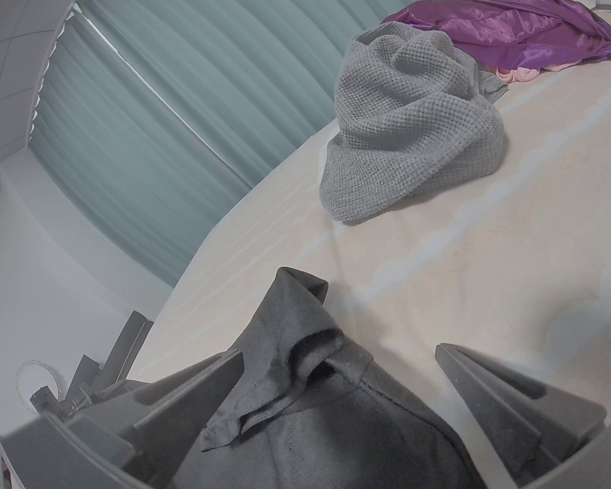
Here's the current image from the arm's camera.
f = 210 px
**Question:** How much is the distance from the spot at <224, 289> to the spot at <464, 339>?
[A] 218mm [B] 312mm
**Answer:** B

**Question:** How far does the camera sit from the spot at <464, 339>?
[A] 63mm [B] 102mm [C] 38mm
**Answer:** A

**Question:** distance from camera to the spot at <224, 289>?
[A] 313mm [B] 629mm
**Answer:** A

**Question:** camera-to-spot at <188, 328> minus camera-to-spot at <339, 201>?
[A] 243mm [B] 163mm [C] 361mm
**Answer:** B

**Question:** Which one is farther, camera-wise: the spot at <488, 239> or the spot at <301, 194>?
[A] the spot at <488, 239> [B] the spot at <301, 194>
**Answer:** B

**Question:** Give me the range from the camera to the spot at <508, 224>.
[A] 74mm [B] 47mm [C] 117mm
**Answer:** A

